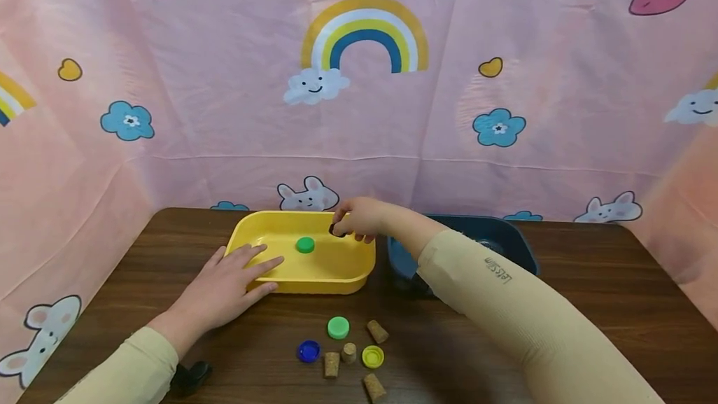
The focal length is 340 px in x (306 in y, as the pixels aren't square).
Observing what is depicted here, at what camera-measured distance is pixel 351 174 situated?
0.64 metres

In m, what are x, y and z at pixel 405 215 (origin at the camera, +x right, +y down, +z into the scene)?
(0.060, 0.019, 0.437)

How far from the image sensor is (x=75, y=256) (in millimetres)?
487

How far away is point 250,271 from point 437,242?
287 mm

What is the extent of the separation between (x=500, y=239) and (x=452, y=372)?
276 mm

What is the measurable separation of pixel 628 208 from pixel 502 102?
0.41 meters

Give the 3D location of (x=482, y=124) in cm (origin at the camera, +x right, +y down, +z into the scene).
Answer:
(20.7, -14.4, 55.9)

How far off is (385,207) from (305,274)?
0.24m

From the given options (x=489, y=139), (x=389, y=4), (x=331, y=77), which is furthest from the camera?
(x=489, y=139)

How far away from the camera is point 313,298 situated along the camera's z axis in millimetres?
563

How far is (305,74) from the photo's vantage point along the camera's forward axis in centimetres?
50.4

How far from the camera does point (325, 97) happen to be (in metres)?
0.53

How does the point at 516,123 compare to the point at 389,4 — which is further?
the point at 516,123

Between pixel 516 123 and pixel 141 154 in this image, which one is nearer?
pixel 516 123

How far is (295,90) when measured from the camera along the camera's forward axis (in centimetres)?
51.9

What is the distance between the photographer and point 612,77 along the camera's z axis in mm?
498

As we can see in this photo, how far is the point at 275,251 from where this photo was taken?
0.62 meters

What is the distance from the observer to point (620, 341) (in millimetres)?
511

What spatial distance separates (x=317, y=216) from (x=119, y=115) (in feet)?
1.29

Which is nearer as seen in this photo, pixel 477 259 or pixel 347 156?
pixel 477 259

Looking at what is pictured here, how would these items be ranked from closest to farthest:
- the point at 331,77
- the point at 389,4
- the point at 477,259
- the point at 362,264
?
the point at 477,259
the point at 389,4
the point at 331,77
the point at 362,264

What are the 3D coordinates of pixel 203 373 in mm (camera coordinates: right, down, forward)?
(-203, 247, 445)

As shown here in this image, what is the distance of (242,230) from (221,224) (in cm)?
11.5
